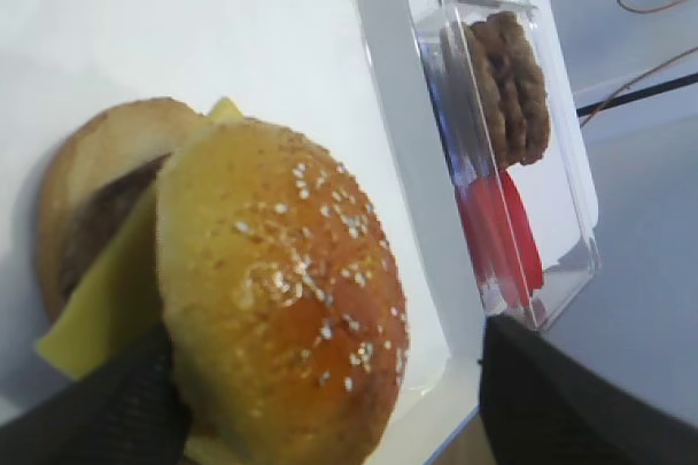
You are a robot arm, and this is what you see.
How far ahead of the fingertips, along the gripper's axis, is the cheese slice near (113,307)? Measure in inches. 0.5
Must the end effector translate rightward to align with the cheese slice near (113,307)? No
